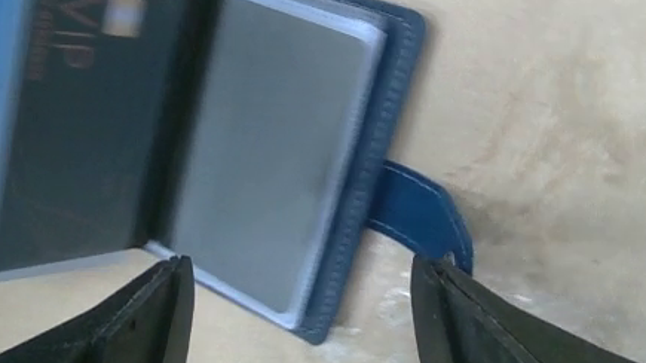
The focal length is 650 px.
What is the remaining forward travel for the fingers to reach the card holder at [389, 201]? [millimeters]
Around 31 mm forward.
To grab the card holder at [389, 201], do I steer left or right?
Right.
